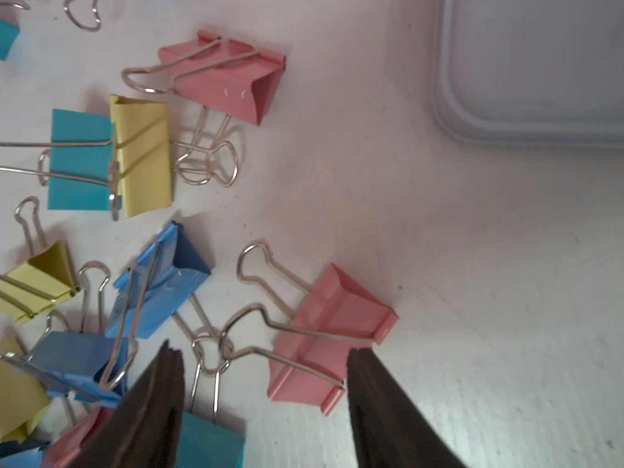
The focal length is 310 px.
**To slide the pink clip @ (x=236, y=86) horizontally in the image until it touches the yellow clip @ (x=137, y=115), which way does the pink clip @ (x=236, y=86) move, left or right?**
Left

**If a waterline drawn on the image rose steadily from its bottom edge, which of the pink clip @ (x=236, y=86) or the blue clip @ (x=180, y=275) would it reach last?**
The pink clip

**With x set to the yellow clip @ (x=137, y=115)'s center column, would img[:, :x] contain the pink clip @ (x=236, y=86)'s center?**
No

